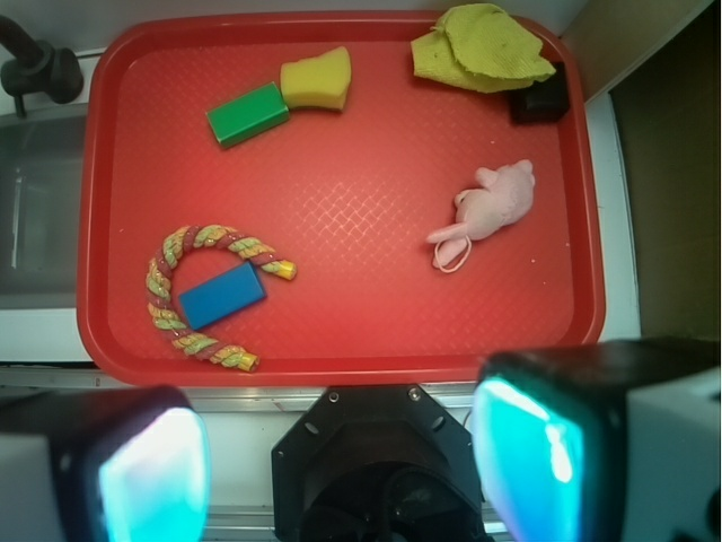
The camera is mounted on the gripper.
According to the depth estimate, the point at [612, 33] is twenty-six centimetres from the camera.
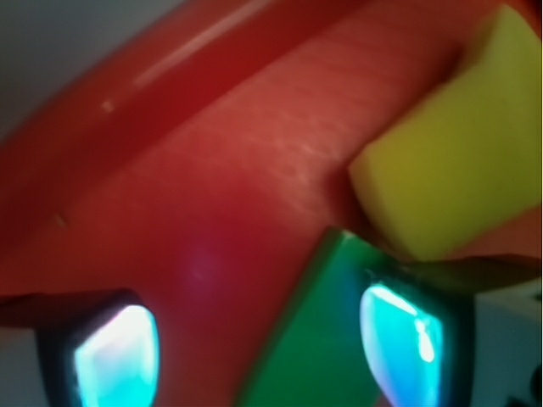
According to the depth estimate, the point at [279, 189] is eight centimetres from the camera.
